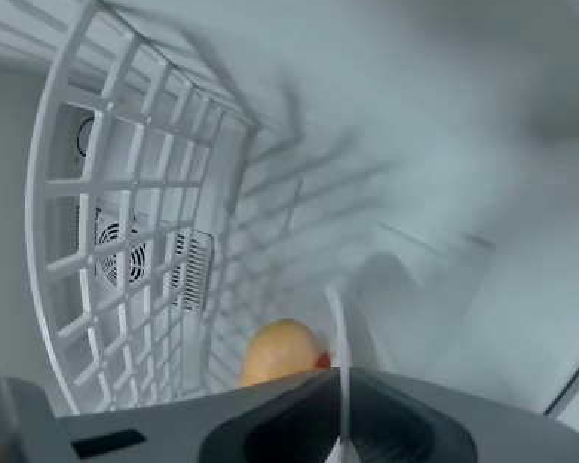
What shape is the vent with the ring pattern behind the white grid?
Round, with concentric rings
How far is the spot at (x=297, y=242) located from the bun at (x=281, y=353), in millimeters? Roughly is fine. Write numbers in words.
One hundred twenty-five millimetres.
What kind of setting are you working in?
You are inside a white, smooth-walled compartment that looks like the interior of a fridge or similar appliance.
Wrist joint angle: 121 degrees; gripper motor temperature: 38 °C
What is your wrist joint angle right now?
Your wrist joint angle is 121 degrees.
Roughly how far is the spot at (x=527, y=368) from the spot at (x=383, y=207) in the actual scene, in millimeters? Roughly is fine. Write numbers in words.
One hundred sixty-six millimetres.
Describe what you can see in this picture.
Your dark gripper is inside a pale, smooth-walled space with a white grid rack, vents behind it, and a rounded yellow-orange object near the gripper.
Could you estimate how far the spot at (x=527, y=368) is from the camera, in millimeters? Roughly is fine. Write numbers in words.
Thirty-one millimetres.
Judge whether the bun at (x=281, y=353) lies more than 200 millimetres away from the camera. Return a boolean.
False
